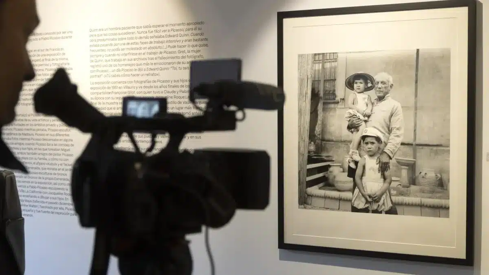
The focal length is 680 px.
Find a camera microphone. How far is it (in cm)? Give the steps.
Position in the image: (241, 95)
Edges: (190, 90), (284, 99)
Apparent size = √((284 - 190)² + (99 - 90)²) = 94 px
Actual size ≈ 22.0 cm
Depth = focal length · actual size / apparent size = 680 · 22.0 / 94 = 159.1 cm
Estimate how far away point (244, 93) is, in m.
1.576
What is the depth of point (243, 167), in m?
1.648
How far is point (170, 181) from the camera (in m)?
1.552
